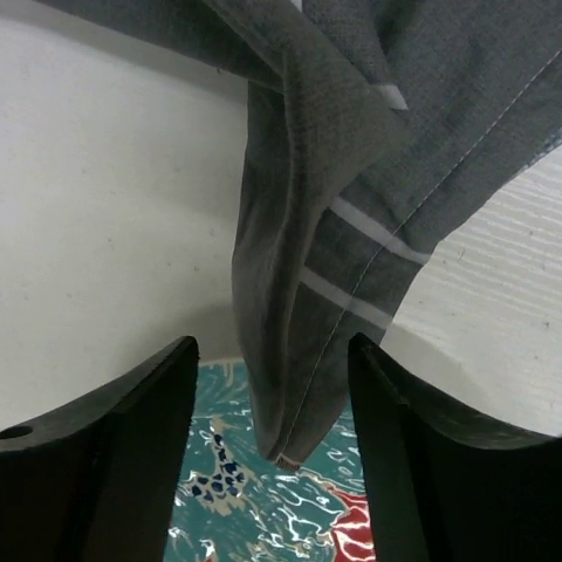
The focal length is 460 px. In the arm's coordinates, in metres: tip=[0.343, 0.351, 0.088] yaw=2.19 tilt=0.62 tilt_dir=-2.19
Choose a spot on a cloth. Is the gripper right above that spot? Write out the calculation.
Cloth: at (372, 128)
Where the gripper would land: (271, 344)
Error right in the picture ≈ 0.030 m
Error up in the picture ≈ 0.066 m
Picture right, in the arm's axes = (cos(yaw), sin(yaw)) = (cos(2.19), sin(2.19)) = (-0.580, 0.814)
Picture up, in the arm's axes = (-sin(yaw), cos(yaw)) = (-0.814, -0.580)
Move = error right × picture right + error up × picture up = 0.030 × (-0.580, 0.814) + 0.066 × (-0.814, -0.580) = (-0.071, -0.014) m
Goal = tip + move = (0.343, 0.351) + (-0.071, -0.014) = (0.272, 0.337) m
Length of the move = √((-0.071)² + (-0.014)²) = 0.072 m
Lined up (within 0.02 m)? 0.072 ≥ 0.02, so no
